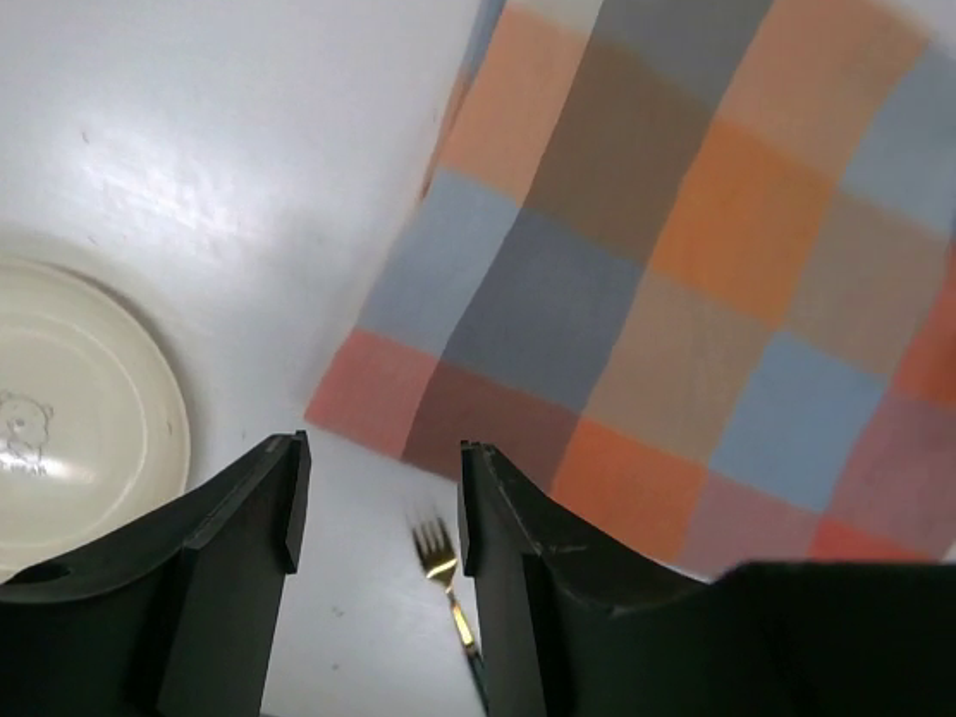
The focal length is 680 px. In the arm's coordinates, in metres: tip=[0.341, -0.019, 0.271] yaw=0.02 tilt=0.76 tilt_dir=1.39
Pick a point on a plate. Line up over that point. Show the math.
Plate: at (21, 416)
Spot straight below the gripper: (314, 344)
Offset right in the picture ≈ -0.167 m
Offset up in the picture ≈ -0.041 m
Picture right, in the arm's axes = (cos(yaw), sin(yaw)) = (cos(0.02), sin(0.02)) = (1.000, 0.020)
Picture up, in the arm's axes = (-sin(yaw), cos(yaw)) = (-0.020, 1.000)
Move = offset right · picture right + offset up · picture up = -0.167 · (1.000, 0.020) + (-0.041) · (-0.020, 1.000) = (-0.166, -0.044) m
Goal = tip + move = (0.341, -0.019) + (-0.166, -0.044) = (0.175, -0.063) m
Length of the move = √((-0.166)² + (-0.044)²) = 0.172 m
Lined up to begin with (within 0.02 m)? 0.172 ≥ 0.02, so no
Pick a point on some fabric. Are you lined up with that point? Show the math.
Fabric: at (667, 282)
Spot straight below the gripper: (314, 344)
Offset right in the picture ≈ 0.222 m
Offset up in the picture ≈ 0.039 m
Picture right, in the arm's axes = (cos(yaw), sin(yaw)) = (cos(0.02), sin(0.02)) = (1.000, 0.020)
Picture up, in the arm's axes = (-sin(yaw), cos(yaw)) = (-0.020, 1.000)
Move = offset right · picture right + offset up · picture up = 0.222 · (1.000, 0.020) + 0.039 · (-0.020, 1.000) = (0.221, 0.043) m
Goal = tip + move = (0.341, -0.019) + (0.221, 0.043) = (0.562, 0.024) m
Length of the move = √(0.221² + 0.043²) = 0.225 m
Lined up (within 0.02 m)? 0.225 ≥ 0.02, so no
